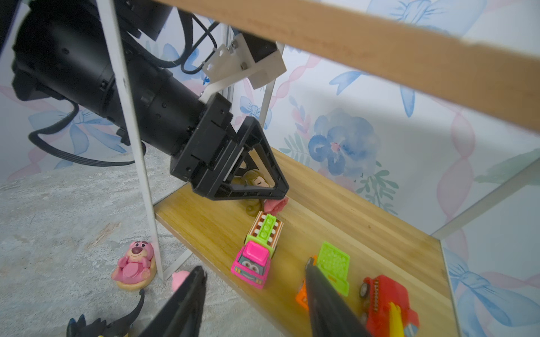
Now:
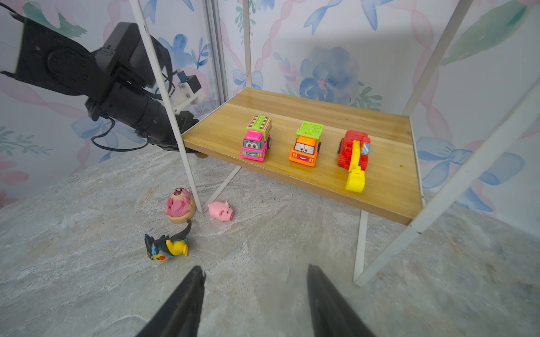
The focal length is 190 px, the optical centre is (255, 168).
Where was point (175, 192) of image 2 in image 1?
[135, 248]
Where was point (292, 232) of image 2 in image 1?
out of view
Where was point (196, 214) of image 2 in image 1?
[155, 280]
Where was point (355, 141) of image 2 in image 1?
[394, 306]
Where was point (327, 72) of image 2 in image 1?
[343, 138]
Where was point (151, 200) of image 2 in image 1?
[102, 244]
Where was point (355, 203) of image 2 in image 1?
out of view
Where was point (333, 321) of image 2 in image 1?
on the gripper
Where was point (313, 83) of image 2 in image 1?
[325, 143]
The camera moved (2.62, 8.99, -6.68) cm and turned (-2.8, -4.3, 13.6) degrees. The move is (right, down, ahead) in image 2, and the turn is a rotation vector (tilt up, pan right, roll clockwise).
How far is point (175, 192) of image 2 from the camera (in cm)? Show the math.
In image 1: (135, 248)
Lens distortion: small
Corrected for the turn = (135, 248) rotated by (2.8, 4.3, -13.6) degrees = (176, 257)
Shift in y = 257 - 192 = 65 px
Pixels from centre = 257 - 168 = 89 px
Depth = (focal length * move down - pixels from centre * move ahead) / shift = (190 * 8.99 - 89 * (-6.68)) / 65 = (1708.1 - (-594.52)) / 65 = 2302.62 / 65 = 35.4 cm
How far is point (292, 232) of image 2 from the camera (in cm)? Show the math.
In image 1: out of view, so can't triangulate
Depth by eye: about 33.8 cm
